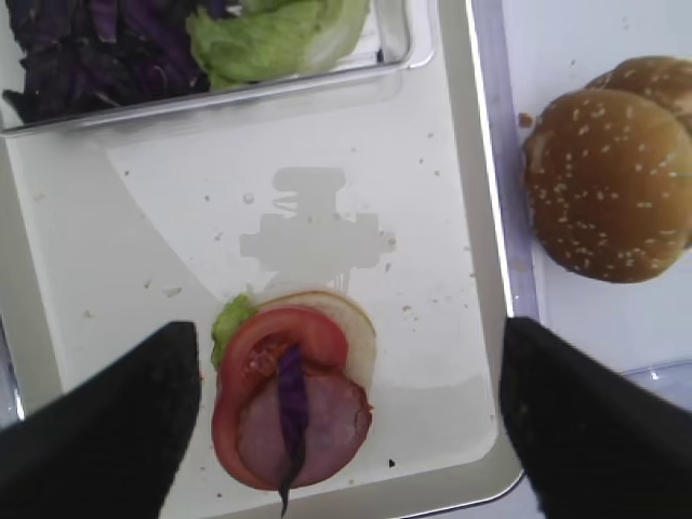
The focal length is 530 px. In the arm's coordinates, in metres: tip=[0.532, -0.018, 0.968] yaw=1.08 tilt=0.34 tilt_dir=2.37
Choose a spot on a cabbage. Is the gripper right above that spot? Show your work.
Cabbage: pixel (290, 415)
Where the gripper would land: (316, 271)
Gap right in the image ≈ -0.015 m
Gap up in the image ≈ -0.065 m
Image right, in the arm's axes = (cos(yaw), sin(yaw)) = (cos(1.08), sin(1.08)) = (0.471, 0.882)
Image up, in the arm's axes = (-sin(yaw), cos(yaw)) = (-0.882, 0.471)
Move = gap right × image right + gap up × image up = -0.015 × (0.471, 0.882) + (-0.065) × (-0.882, 0.471) = (0.050, -0.044) m
Goal = tip + move = (0.532, -0.018) + (0.050, -0.044) = (0.582, -0.062) m
Length of the move = √(0.050² + (-0.044)²) = 0.067 m
Lined up (within 0.02 m)? 0.067 ≥ 0.02, so no
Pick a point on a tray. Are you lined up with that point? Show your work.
Tray: pixel (454, 358)
Where the gripper would land: (316, 271)
Gap right in the image ≈ 0.078 m
Gap up in the image ≈ -0.051 m
Image right, in the arm's axes = (cos(yaw), sin(yaw)) = (cos(1.08), sin(1.08)) = (0.471, 0.882)
Image up, in the arm's axes = (-sin(yaw), cos(yaw)) = (-0.882, 0.471)
Move = gap right × image right + gap up × image up = 0.078 × (0.471, 0.882) + (-0.051) × (-0.882, 0.471) = (0.082, 0.045) m
Goal = tip + move = (0.532, -0.018) + (0.082, 0.045) = (0.614, 0.027) m
Length of the move = √(0.082² + 0.045²) = 0.094 m
Lined up (within 0.02 m)? 0.094 ≥ 0.02, so no
